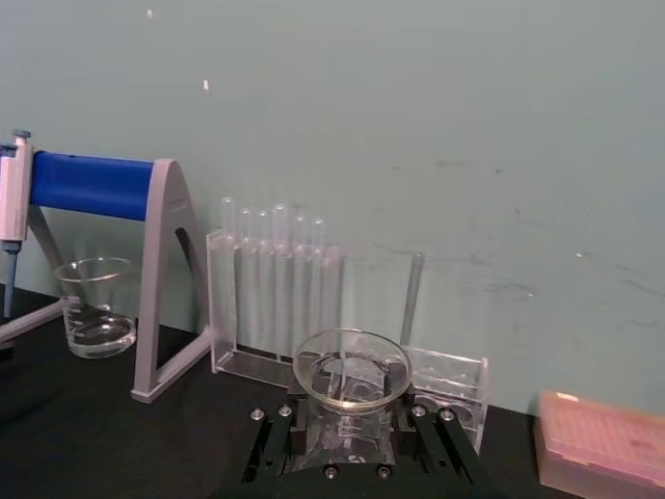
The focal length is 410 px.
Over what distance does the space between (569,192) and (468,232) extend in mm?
105

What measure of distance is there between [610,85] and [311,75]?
0.295m

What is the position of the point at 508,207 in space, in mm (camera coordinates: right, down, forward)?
(187, -44, 428)

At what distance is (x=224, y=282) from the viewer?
52.2cm

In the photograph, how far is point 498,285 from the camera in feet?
1.491

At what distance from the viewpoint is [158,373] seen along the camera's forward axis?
19.86 inches

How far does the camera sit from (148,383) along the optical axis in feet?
1.544

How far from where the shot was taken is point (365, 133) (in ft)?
1.500

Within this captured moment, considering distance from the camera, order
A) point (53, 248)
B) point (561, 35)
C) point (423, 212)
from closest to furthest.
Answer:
point (561, 35) → point (423, 212) → point (53, 248)

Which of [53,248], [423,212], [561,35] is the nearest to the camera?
[561,35]

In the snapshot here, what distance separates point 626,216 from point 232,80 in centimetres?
45.4

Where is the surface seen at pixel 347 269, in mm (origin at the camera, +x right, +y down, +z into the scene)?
(22, 25, 513)

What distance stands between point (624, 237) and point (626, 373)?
15.2cm

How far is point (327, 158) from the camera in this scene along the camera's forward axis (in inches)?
18.93

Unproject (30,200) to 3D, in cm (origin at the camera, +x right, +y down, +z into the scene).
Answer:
(-38.5, -6.4, 52.2)

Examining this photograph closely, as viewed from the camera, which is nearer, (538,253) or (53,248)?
(538,253)

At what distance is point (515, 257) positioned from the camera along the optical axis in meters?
0.439

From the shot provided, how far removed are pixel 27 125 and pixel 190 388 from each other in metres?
0.492

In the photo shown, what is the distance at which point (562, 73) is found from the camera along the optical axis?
1.241ft

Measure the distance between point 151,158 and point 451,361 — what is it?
0.481 m

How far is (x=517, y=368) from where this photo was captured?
1.554 feet
